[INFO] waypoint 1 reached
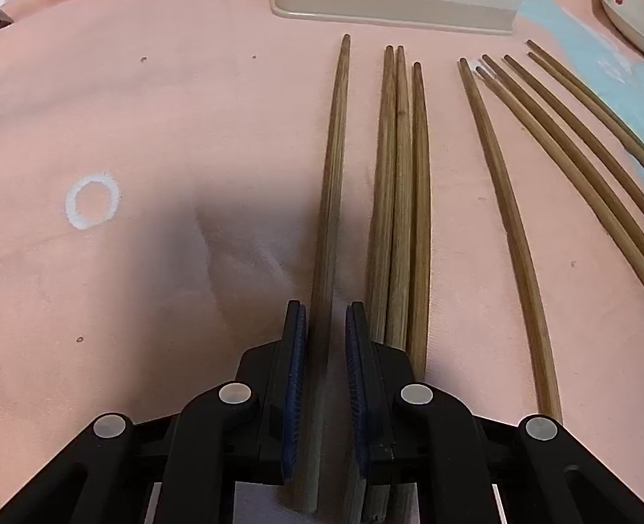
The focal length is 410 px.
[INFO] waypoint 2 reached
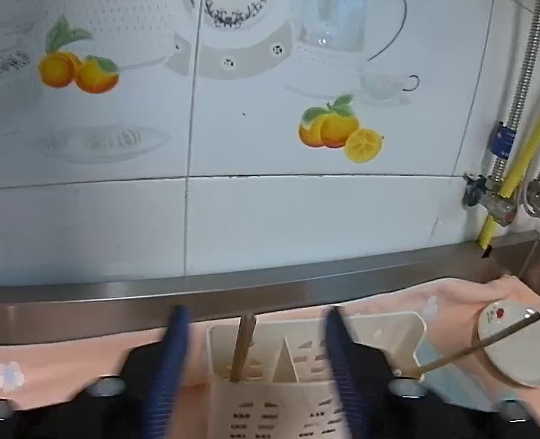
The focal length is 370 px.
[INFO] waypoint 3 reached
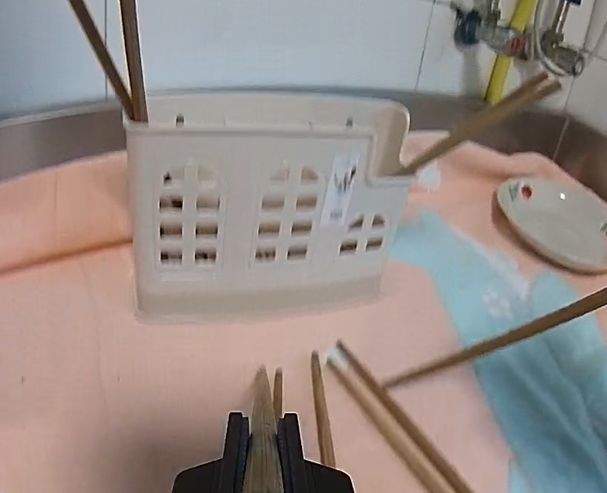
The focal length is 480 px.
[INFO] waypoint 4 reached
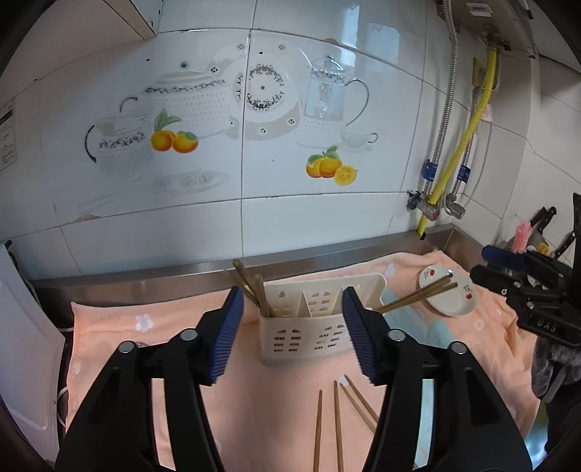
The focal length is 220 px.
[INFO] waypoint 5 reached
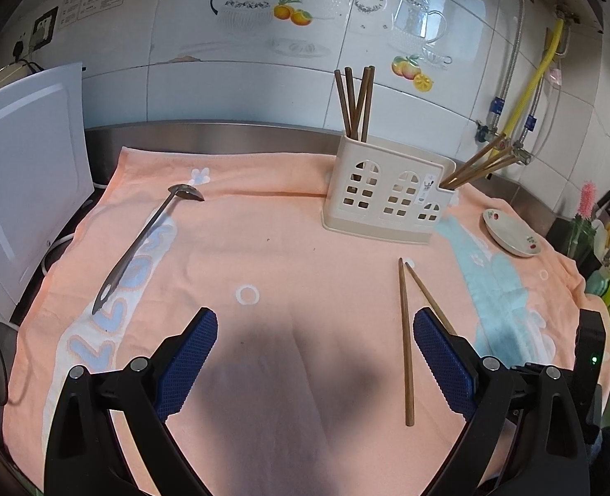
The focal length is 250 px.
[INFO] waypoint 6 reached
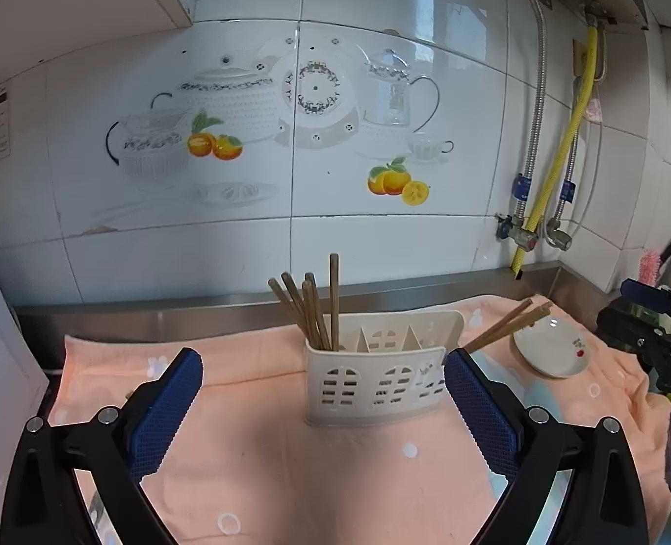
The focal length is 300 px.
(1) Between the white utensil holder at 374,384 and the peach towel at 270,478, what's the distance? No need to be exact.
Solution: 17 centimetres.
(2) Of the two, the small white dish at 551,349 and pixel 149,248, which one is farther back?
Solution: The small white dish at 551,349.
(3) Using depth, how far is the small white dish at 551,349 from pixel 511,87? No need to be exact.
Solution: 49 centimetres.
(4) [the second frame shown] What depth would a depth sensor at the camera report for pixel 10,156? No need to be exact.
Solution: 25 centimetres.
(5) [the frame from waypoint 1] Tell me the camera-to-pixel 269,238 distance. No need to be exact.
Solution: 15 centimetres.
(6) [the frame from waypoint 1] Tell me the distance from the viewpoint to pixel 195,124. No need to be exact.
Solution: 17 centimetres.
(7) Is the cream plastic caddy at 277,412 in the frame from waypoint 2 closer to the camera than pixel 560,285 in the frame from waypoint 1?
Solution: No.
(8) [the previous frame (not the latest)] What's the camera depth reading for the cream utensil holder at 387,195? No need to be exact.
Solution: 34 centimetres.
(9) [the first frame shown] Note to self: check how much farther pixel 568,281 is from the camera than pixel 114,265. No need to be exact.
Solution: 2 centimetres.
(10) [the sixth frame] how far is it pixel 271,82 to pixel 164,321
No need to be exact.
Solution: 34 centimetres.
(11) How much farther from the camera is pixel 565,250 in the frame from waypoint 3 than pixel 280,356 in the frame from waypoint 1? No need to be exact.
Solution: 41 centimetres.
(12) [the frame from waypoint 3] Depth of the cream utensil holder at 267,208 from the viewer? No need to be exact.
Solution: 30 centimetres.
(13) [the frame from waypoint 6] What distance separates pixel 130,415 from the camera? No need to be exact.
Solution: 6 centimetres.
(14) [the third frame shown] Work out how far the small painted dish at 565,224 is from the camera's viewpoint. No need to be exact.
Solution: 55 centimetres.
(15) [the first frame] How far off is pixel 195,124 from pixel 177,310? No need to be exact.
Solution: 9 centimetres.
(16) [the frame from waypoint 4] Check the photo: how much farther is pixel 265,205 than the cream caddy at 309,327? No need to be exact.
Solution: 8 centimetres.
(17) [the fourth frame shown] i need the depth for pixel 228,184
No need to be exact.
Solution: 31 centimetres.
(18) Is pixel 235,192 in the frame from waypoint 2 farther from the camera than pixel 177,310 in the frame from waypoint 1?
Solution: Yes.
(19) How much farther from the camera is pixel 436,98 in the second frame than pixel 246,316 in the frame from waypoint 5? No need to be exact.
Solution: 13 centimetres.
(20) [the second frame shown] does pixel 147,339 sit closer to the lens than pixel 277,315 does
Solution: Yes.
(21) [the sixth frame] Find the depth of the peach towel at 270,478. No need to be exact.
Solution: 28 centimetres.
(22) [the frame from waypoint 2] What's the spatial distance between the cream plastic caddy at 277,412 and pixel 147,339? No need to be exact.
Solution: 16 centimetres.
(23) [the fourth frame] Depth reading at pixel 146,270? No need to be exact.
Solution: 32 centimetres.
